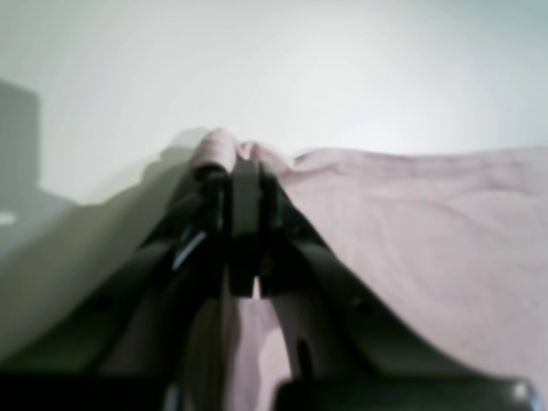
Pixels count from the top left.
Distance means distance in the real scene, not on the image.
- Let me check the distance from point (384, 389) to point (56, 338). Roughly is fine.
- Roughly 5 cm in a straight line.
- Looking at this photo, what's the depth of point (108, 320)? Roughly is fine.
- 6 cm.
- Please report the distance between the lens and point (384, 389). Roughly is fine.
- The camera is 4 cm from point (384, 389).
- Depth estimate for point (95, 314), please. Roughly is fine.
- Maybe 6 cm.
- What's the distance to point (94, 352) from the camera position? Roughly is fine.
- Estimated at 5 cm.
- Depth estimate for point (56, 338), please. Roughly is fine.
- 5 cm.
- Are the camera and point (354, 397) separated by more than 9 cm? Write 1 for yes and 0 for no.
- 0
